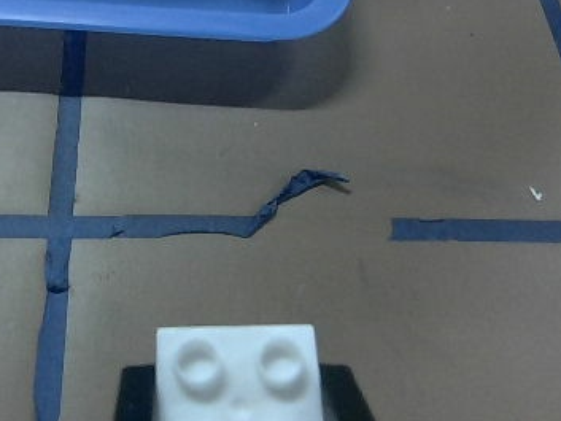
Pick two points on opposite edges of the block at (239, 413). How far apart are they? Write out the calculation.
True size ≈ 3.1 cm
Endpoints: (155, 415), (322, 412)
Apparent size = √((322 - 155)² + (415 - 412)²) = 167 px
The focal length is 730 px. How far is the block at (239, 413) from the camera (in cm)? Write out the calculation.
Depth = focal length · true size / apparent size = 730 · 3.1 / 167 = 13.6 cm
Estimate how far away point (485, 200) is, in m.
0.312
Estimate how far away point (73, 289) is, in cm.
28.1
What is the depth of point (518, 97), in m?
0.343
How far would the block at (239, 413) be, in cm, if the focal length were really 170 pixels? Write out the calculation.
Depth = focal length · true size / apparent size = 170 · 3.1 / 167 = 3.2 cm
